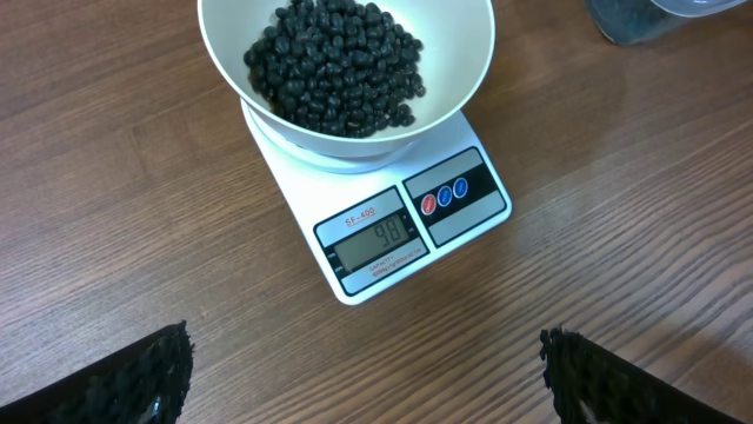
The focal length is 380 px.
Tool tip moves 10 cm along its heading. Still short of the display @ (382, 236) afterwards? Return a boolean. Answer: true
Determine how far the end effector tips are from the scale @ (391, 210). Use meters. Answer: about 0.184 m
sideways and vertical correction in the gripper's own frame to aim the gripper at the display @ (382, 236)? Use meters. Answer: right by 0.004 m, then down by 0.063 m
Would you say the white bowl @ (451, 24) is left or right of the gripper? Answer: right
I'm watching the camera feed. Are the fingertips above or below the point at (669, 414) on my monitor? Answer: above
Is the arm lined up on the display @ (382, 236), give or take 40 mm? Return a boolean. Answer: false
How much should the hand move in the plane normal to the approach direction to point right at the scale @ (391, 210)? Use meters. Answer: right by 0.010 m, then down by 0.047 m
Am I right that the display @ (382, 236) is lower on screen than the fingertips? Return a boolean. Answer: false
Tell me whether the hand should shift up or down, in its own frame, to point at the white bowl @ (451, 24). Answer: up
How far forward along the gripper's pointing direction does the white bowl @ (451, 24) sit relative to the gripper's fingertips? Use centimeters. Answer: about 21.9 cm
